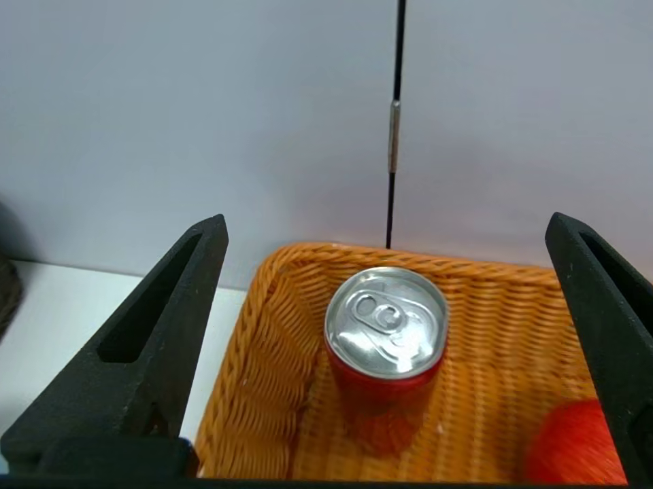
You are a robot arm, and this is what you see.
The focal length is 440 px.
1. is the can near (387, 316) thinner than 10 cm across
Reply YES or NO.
YES.
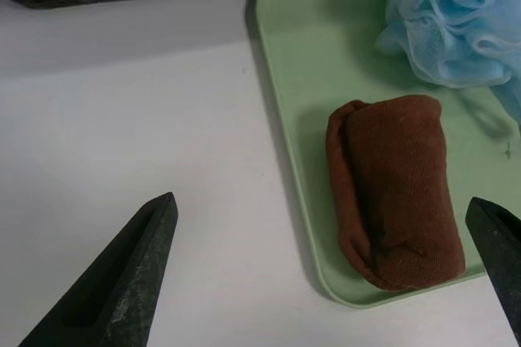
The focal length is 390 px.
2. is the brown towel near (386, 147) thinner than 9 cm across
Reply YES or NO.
YES.
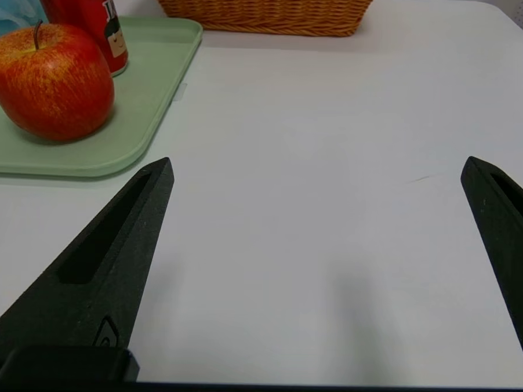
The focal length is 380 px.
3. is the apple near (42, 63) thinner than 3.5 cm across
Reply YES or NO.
NO.
